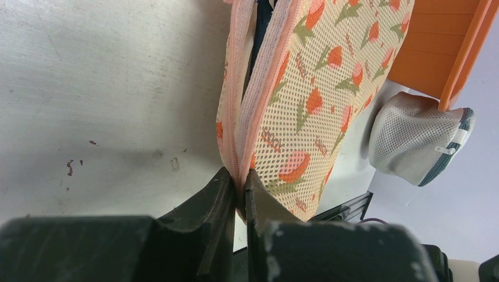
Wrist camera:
How far in the gripper's pointing direction does the orange bin at pixel (451, 23) lie beyond the fingertips, in meters?
0.271 meters forward.
How far in the gripper's pointing direction does the bag at pixel (420, 135) lie beyond the fingertips, in meters?
0.202 meters forward.
Do I correct left or right to get aligned with the orange bin at pixel (451, 23)?
That's right.
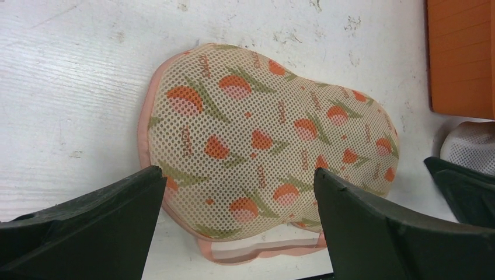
How far in the gripper's pointing direction does the bag at pixel (244, 125) lie beyond the fingertips, in meters?
0.072 meters forward.
